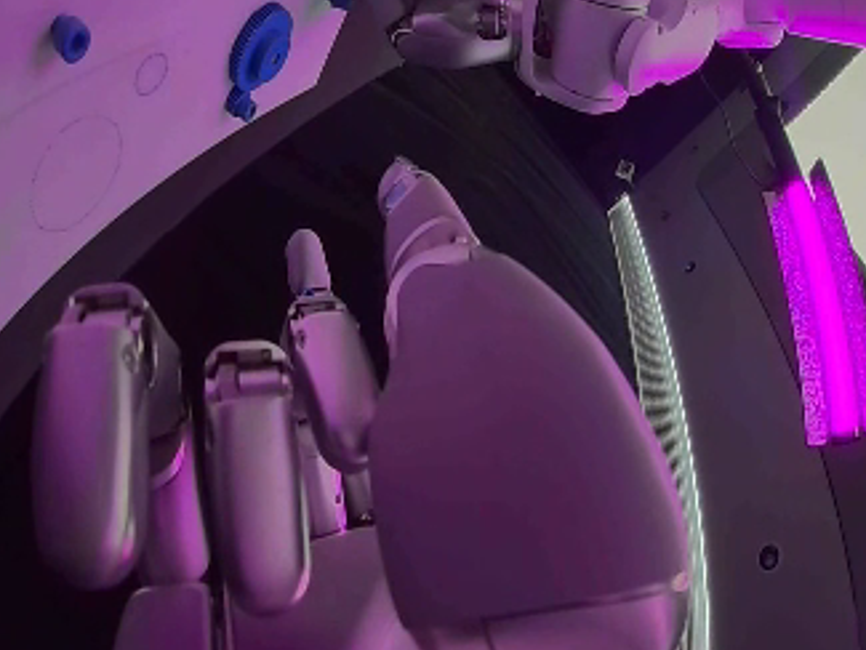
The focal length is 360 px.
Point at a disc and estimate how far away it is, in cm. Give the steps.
Location: (265, 43)
Opposite edges: (243, 86), (281, 9)
Size in the image = sqrt((281 - 243)**2 + (86 - 9)**2) = 86 px
Actual size ~ 5.4 cm
Depth = focal length * actual size / size in the image = 360 * 5.4 / 86 = 22.6 cm
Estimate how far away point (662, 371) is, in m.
1.542
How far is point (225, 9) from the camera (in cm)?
18.0
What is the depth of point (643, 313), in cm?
184.2
